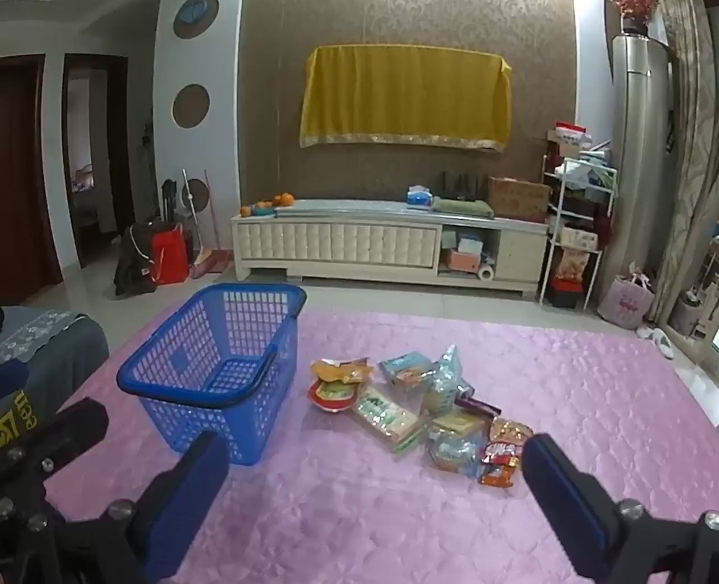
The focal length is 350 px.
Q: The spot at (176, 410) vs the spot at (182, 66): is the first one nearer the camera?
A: yes
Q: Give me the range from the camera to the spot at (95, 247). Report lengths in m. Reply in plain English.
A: The camera is 2.682 m from the spot at (95, 247).
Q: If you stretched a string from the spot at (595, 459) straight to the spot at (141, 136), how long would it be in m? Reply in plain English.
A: Somewhere around 3.625 m.
